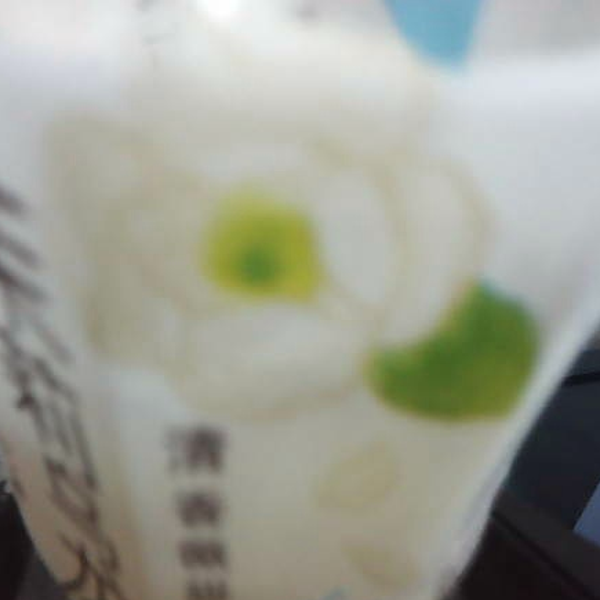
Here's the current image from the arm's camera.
[request] Range to the bottle @ (258, 346)?
[reply] approximately 7.1 inches
